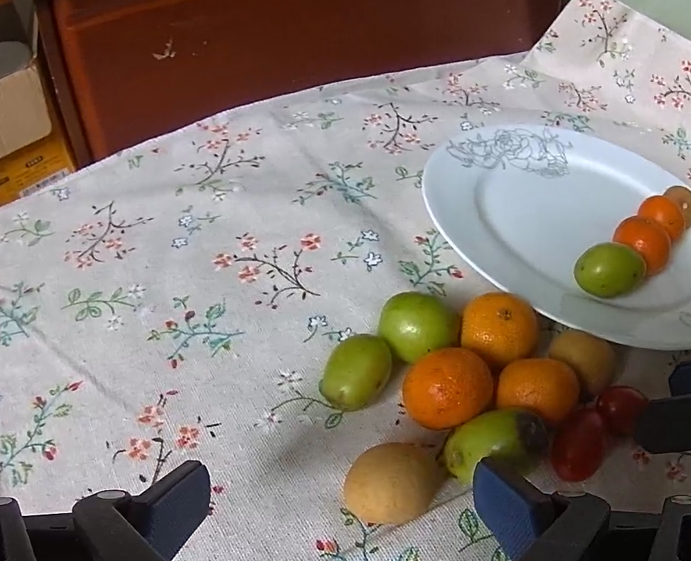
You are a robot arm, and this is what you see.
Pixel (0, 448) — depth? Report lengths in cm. About 17.9 cm
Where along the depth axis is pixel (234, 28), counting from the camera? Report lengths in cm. About 32.0 cm
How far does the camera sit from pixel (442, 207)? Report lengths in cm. About 26.6 cm
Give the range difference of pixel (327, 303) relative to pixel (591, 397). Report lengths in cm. About 5.1 cm
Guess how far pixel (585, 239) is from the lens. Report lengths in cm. About 26.9 cm
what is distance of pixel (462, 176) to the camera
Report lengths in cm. About 29.6 cm
